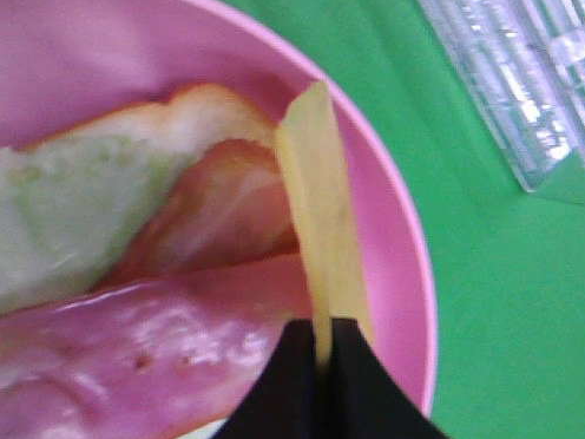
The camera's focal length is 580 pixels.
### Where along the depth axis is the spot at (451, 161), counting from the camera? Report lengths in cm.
24.3 cm.

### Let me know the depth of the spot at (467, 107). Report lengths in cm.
24.5 cm.

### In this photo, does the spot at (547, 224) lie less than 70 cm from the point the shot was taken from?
Yes.

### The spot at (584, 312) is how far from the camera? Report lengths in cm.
28.8 cm.

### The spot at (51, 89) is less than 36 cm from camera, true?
Yes.

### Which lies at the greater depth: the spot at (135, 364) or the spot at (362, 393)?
The spot at (135, 364).

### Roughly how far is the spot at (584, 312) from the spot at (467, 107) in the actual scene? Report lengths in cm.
12.6 cm.

